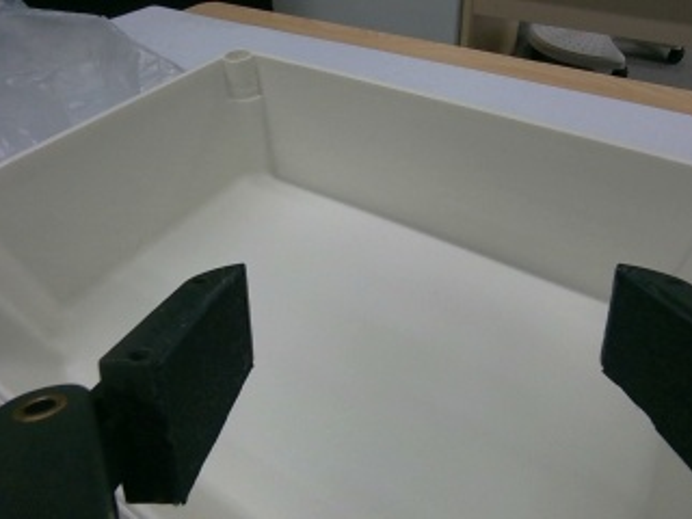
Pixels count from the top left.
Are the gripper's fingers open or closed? Open
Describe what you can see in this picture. A white plastic tray with raised sides sits on a pale table with a wooden edge, and nothing is inside it. Two dark gripper fingers reach in from the left and right. Some clear plastic material lies at the upper left, and part of what looks like a chair base shows in the background.
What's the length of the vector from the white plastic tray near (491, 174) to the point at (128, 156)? 18.9 cm
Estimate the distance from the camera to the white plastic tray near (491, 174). 23.2 cm
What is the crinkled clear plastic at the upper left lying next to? The white tray
